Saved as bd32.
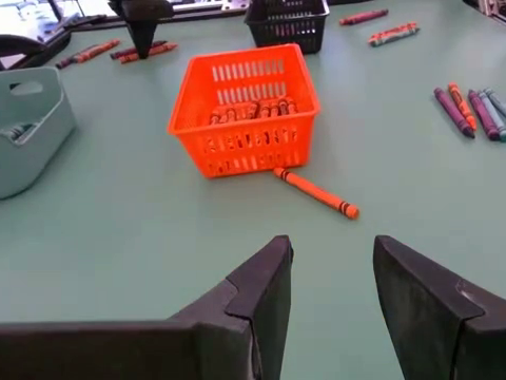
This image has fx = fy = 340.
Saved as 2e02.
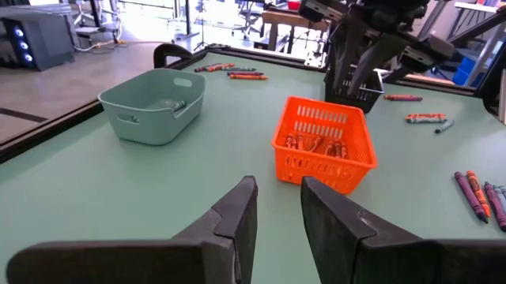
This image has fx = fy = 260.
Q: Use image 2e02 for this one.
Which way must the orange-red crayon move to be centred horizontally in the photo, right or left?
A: left
